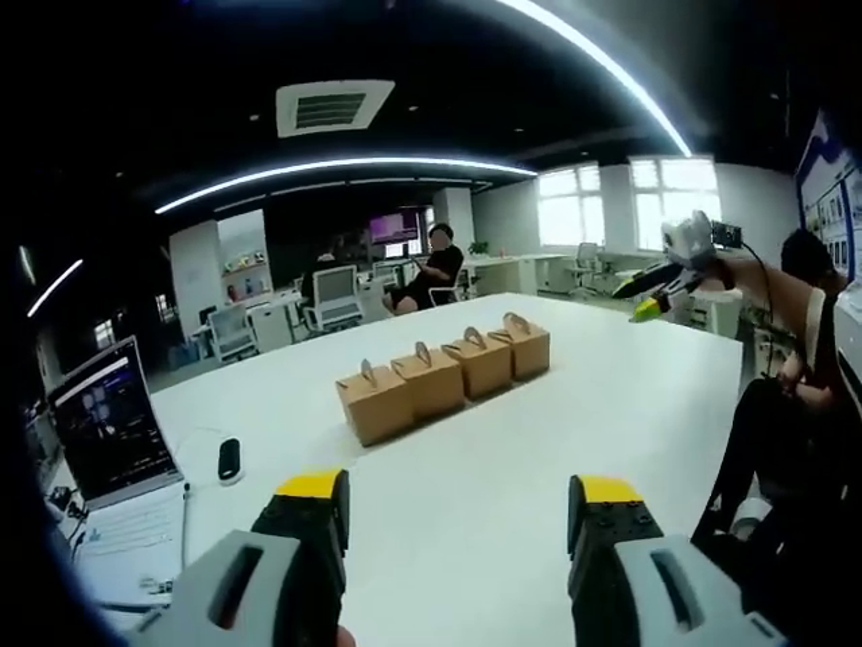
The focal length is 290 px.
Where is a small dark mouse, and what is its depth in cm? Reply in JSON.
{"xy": [229, 452], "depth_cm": 36.1}
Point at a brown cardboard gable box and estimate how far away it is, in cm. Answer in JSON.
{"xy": [375, 396], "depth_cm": 39.8}
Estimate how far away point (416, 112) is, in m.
2.199
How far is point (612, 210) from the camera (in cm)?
392.9
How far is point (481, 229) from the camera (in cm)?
641.7
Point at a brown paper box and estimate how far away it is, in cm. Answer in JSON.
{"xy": [482, 356], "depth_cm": 49.4}
